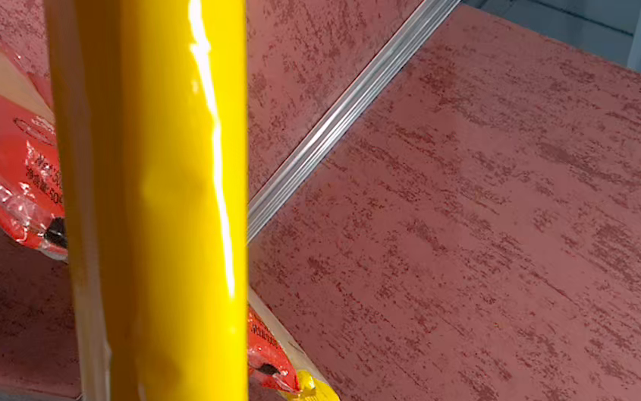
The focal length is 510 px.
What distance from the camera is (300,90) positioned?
831mm

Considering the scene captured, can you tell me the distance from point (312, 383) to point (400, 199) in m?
0.530

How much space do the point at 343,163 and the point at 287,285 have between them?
22.0 centimetres

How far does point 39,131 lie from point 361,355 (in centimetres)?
65.0

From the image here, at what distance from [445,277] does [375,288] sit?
0.099 m

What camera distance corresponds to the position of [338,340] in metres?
0.805

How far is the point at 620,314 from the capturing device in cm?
73.2

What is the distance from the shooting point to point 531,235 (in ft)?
2.608

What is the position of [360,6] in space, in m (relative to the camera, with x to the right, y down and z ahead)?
(0.052, -0.279, 0.828)

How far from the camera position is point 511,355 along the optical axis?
0.741 meters

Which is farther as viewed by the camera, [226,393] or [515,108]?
[515,108]

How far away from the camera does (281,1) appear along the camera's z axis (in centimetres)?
68.9

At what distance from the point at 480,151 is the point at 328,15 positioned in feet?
0.990

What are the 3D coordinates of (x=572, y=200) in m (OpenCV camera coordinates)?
(0.326, 0.000, 0.800)

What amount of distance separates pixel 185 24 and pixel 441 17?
0.985 m

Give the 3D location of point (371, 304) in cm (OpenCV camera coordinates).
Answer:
(6.7, 14.6, 81.3)

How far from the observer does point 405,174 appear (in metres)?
0.881

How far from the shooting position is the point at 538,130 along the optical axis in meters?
0.850

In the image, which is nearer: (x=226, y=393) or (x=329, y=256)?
(x=226, y=393)

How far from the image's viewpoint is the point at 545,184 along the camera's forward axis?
2.685ft
